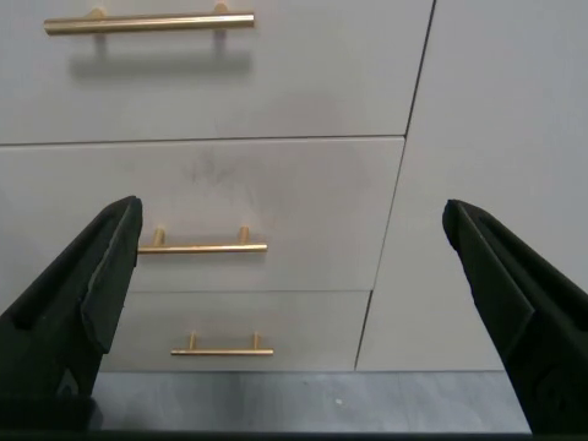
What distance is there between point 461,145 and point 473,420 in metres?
0.567

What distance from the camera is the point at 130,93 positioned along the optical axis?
0.317 m

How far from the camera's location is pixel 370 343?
63.2 cm

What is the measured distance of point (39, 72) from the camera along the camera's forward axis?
299mm

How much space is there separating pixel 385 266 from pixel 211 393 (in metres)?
0.461

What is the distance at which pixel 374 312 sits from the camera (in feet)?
1.854

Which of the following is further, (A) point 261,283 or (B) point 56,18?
(A) point 261,283

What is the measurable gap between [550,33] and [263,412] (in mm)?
692

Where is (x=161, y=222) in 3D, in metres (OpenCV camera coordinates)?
(-0.142, 0.002, 0.419)

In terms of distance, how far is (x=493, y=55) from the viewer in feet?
1.039

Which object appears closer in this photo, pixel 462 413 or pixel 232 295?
pixel 232 295

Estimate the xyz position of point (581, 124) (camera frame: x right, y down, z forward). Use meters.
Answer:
(0.251, -0.084, 0.367)

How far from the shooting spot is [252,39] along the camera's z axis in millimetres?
294

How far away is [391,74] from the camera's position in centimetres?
32.1

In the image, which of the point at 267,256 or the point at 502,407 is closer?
the point at 267,256

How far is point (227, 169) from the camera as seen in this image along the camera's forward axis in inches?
14.80

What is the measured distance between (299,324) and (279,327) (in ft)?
0.096

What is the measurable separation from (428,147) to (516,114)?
0.245ft

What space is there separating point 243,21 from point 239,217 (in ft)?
0.673

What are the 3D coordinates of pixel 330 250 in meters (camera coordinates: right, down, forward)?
(0.041, 0.035, 0.466)

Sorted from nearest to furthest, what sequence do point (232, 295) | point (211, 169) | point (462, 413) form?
point (211, 169) → point (232, 295) → point (462, 413)

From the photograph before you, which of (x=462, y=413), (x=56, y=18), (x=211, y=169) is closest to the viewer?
(x=56, y=18)

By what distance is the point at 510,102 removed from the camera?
346 millimetres
